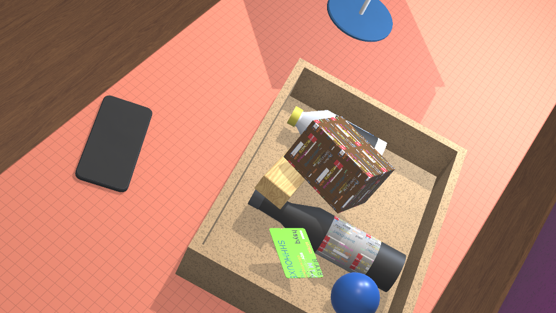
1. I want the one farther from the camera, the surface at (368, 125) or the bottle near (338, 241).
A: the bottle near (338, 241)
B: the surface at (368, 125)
B: the surface at (368, 125)
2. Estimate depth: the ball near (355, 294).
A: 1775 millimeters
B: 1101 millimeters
B: 1101 millimeters
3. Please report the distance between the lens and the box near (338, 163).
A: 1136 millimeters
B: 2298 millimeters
A: 1136 millimeters
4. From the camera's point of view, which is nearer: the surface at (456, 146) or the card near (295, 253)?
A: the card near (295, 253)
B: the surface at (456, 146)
A: the card near (295, 253)
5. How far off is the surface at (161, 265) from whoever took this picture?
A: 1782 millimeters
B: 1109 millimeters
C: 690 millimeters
B: 1109 millimeters
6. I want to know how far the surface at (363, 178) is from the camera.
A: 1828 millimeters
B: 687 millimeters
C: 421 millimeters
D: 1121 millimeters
D: 1121 millimeters
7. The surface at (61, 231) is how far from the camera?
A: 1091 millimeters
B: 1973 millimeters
A: 1091 millimeters
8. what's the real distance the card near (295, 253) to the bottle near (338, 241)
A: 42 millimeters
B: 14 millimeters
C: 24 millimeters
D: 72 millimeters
D: 72 millimeters
